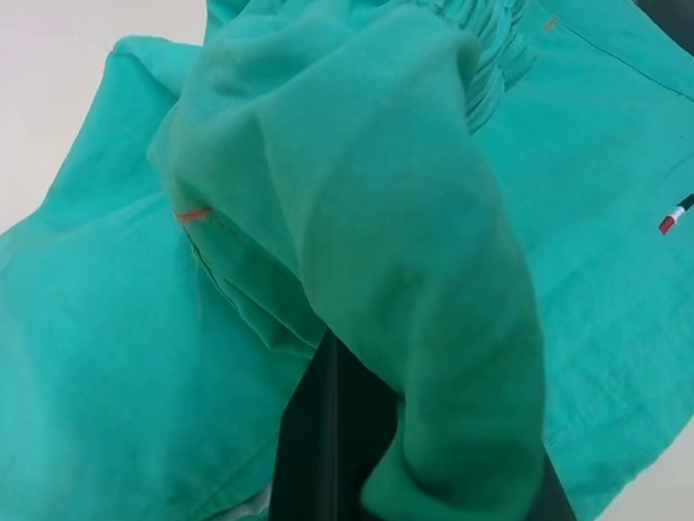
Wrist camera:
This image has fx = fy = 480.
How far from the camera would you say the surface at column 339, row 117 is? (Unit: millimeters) 61 mm, roughly.
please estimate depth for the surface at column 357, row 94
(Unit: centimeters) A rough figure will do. Somewhere near 6 cm.
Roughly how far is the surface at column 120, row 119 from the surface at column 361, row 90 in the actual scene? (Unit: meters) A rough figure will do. Around 0.12 m, point to point.
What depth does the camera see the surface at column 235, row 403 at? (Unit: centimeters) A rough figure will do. Around 10 cm.
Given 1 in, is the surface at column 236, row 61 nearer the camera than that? No
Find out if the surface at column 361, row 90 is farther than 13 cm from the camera No
